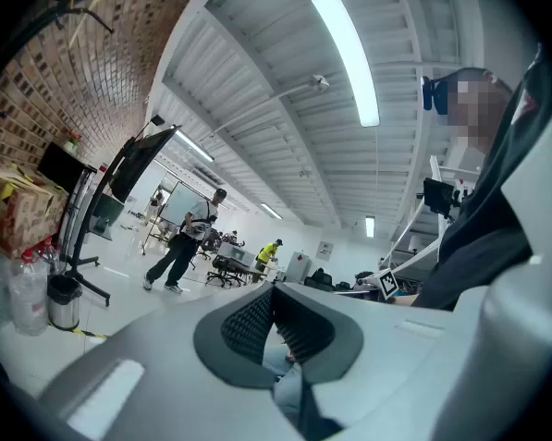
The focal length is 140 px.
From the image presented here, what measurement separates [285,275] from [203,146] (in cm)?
447.6

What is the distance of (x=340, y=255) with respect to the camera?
4.137 m

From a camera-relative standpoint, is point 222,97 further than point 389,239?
No

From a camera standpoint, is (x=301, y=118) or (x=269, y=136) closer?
(x=301, y=118)

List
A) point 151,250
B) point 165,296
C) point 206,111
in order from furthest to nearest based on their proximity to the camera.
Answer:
point 151,250 → point 206,111 → point 165,296

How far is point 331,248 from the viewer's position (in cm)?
436.1

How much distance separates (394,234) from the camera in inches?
134.46

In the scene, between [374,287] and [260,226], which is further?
[260,226]

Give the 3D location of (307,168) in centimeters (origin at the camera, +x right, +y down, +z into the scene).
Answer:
(63.7, -103.8, 266.3)

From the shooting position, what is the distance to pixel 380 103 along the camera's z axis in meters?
1.033

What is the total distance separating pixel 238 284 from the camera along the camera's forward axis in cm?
339.6

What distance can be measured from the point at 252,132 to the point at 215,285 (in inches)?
125.65

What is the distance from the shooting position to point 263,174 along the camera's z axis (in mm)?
3376

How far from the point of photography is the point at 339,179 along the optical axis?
2.582 meters

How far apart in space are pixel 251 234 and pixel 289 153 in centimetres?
333.7

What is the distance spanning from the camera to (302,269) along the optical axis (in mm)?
4270

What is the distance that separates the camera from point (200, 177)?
4.623 metres

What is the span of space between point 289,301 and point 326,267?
4.595m

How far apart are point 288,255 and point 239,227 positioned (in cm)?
203.6

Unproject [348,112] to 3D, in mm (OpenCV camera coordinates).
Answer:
(900, -1312, 1331)

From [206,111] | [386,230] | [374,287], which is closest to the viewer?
[374,287]

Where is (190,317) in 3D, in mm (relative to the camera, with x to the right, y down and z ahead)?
(-43, 50, 56)

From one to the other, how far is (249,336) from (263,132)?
2.657 metres
